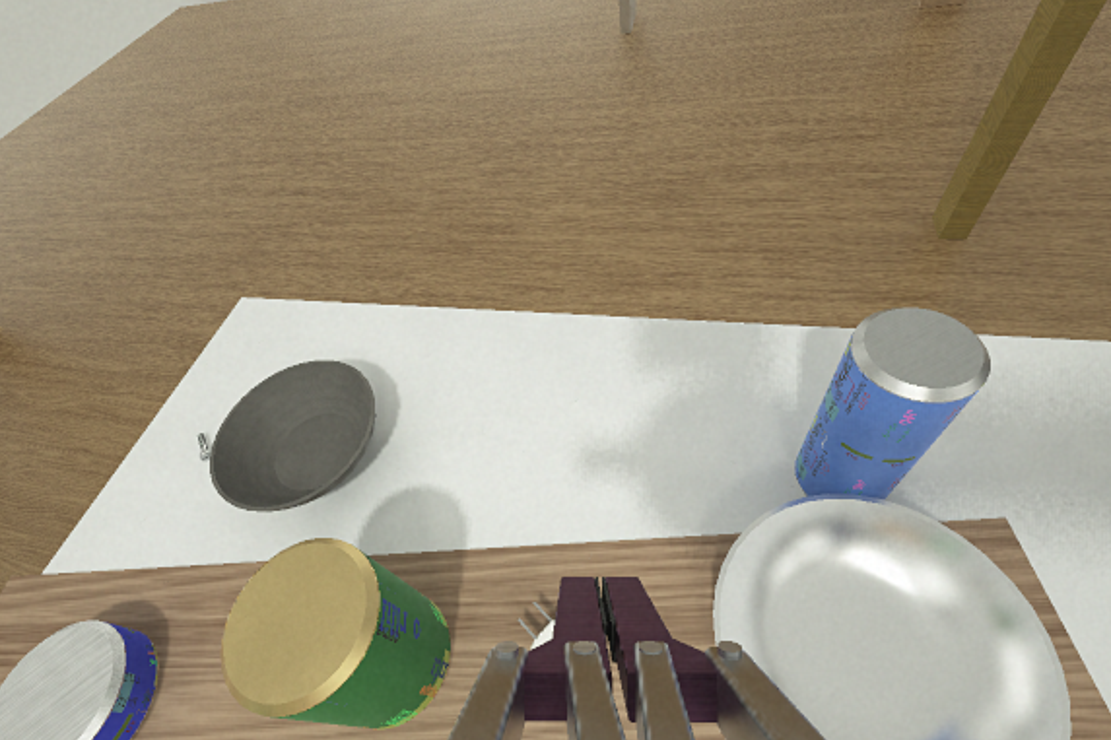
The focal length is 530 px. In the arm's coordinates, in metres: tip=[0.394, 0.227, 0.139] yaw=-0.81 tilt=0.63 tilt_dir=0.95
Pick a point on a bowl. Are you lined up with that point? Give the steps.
Bowl: at (904, 659)
Going straight down, the gripper lands at: (629, 676)
Error right in the image ≈ 0.141 m
Error up in the image ≈ 0.005 m
Image right, in the arm's axes = (cos(yaw), sin(yaw)) = (cos(-0.81), sin(-0.81)) = (0.689, -0.724)
Image up, in the arm's axes = (-sin(yaw), cos(yaw)) = (0.724, 0.689)
Move = error right × image right + error up × image up = 0.141 × (0.689, -0.724) + 0.005 × (0.724, 0.689) = (0.101, -0.099) m
New position = tip + move = (0.394, 0.227) + (0.101, -0.099) = (0.495, 0.128) m
Length of the move = √(0.101² + (-0.099)²) = 0.141 m
Lined up (within 0.02 m)? 0.141 ≥ 0.02, so no
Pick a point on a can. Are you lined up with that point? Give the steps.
Can: at (333, 639)
Going straight down, the gripper lands at: (629, 676)
Error right in the image ≈ -0.120 m
Error up in the image ≈ 0.003 m
Image right, in the arm's axes = (cos(yaw), sin(yaw)) = (cos(-0.81), sin(-0.81)) = (0.689, -0.724)
Image up, in the arm's axes = (-sin(yaw), cos(yaw)) = (0.724, 0.689)
Move = error right × image right + error up × image up = -0.120 × (0.689, -0.724) + 0.003 × (0.724, 0.689) = (-0.081, 0.089) m
New position = tip + move = (0.394, 0.227) + (-0.081, 0.089) = (0.313, 0.316) m
Length of the move = √((-0.081)² + 0.089²) = 0.120 m
Lined up (within 0.02 m)? 0.120 ≥ 0.02, so no
